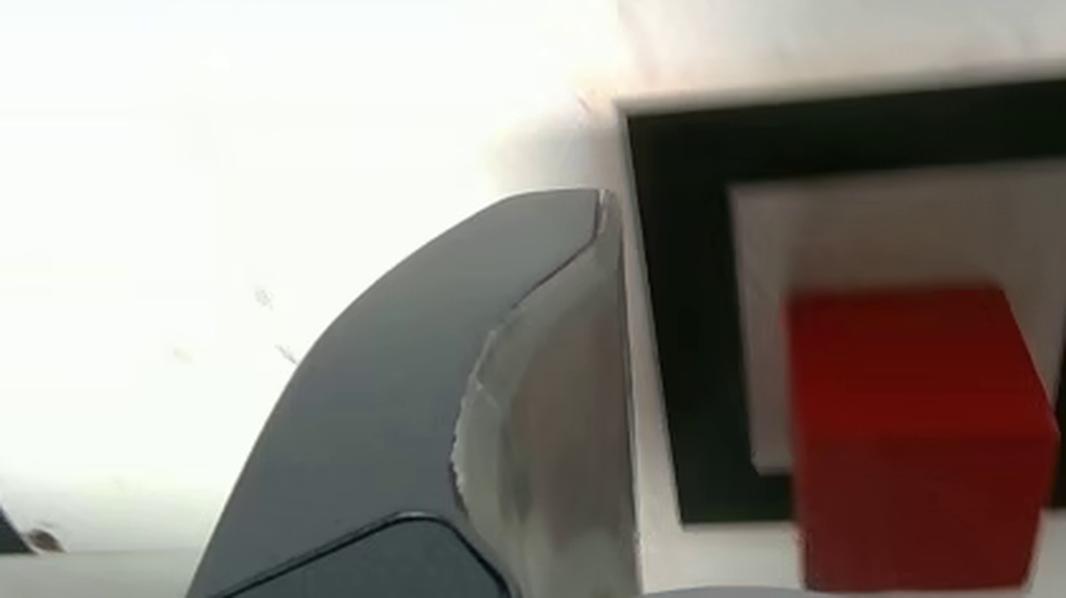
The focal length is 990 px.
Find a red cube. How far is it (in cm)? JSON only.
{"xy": [923, 417], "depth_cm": 15.7}
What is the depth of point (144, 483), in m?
0.23
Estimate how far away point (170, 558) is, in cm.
25.1
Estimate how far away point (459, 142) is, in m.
0.17
